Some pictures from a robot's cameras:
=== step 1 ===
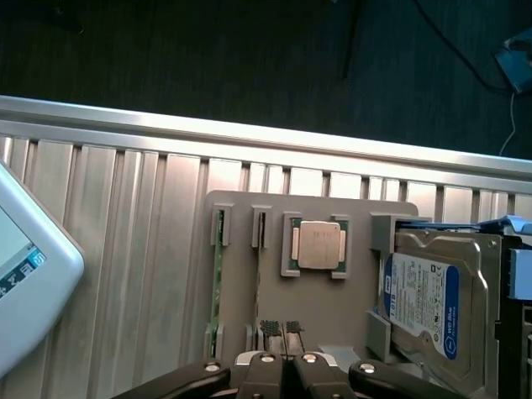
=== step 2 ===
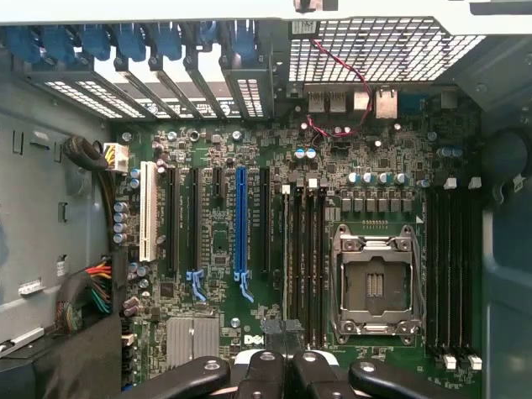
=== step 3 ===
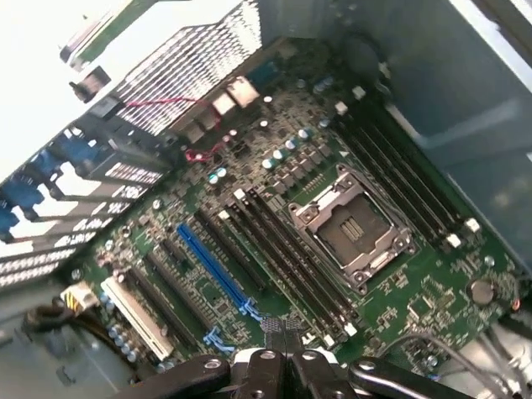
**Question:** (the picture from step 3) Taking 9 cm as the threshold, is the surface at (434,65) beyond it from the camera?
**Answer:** yes

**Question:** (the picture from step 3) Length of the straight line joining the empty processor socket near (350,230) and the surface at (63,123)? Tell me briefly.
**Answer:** 22.9 cm or so.

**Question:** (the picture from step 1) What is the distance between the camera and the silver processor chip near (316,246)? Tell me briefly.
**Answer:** I'd say 30.2 cm.

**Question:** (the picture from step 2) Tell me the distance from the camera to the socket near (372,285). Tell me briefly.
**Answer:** The camera is 28.4 cm from the socket near (372,285).

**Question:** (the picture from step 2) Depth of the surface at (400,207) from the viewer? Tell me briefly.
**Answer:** I'd estimate 28.7 cm.

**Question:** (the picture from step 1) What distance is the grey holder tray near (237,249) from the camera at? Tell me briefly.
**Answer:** Close to 31.0 cm.

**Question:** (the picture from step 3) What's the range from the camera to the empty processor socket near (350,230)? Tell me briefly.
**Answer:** It's roughly 29.4 cm from the lens.

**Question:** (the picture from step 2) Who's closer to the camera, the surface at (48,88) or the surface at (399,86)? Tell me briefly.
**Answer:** The surface at (48,88) is closer to the camera.

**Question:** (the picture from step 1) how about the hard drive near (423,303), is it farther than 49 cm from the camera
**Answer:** no

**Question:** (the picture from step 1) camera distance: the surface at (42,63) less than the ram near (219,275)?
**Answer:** no

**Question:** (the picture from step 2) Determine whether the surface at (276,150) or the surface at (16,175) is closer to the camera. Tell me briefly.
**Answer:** The surface at (16,175) is nearer the lens.

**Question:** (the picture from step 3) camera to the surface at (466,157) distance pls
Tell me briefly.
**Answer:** Approximately 24.5 cm.

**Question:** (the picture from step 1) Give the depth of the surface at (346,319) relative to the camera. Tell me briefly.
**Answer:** Maybe 31.6 cm.

